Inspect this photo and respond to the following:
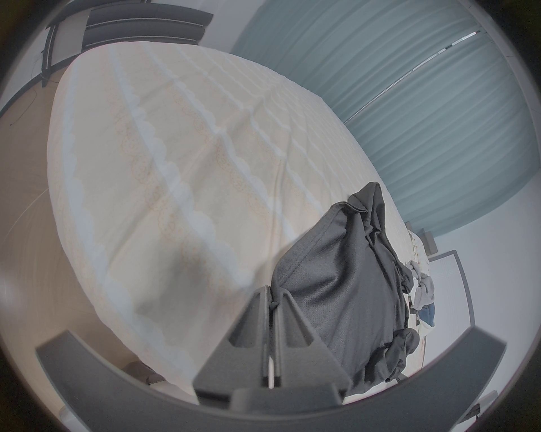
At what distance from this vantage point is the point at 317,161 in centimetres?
26.6

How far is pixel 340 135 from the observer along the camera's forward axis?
0.573 m

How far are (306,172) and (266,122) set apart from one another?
108 mm

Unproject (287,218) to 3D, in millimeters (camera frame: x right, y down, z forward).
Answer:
(20, 3, 159)

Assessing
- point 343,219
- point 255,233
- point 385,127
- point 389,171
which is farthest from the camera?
point 389,171

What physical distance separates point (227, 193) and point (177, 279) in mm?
81

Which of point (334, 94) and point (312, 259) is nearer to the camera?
point (312, 259)

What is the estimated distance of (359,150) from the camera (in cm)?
79.6

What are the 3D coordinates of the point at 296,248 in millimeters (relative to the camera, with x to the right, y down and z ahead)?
(26, 32, 139)

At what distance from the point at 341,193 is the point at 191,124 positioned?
274mm

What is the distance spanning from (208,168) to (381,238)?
39.2cm

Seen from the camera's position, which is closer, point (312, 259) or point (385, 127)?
point (312, 259)

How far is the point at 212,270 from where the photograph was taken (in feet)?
0.315

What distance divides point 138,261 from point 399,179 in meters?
1.785

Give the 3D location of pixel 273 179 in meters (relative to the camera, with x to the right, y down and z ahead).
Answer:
(0.005, -0.044, 0.172)

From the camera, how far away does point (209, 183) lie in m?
0.120

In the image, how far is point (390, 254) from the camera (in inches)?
12.83

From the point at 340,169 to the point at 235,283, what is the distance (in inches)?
13.93

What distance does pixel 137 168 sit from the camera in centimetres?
8.7

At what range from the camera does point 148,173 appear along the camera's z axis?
0.300 ft

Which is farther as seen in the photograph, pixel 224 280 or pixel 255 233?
pixel 255 233

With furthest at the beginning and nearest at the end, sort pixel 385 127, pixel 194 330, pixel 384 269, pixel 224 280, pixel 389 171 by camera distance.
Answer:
pixel 389 171 → pixel 385 127 → pixel 384 269 → pixel 224 280 → pixel 194 330

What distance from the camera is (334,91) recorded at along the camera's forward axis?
3.374 feet
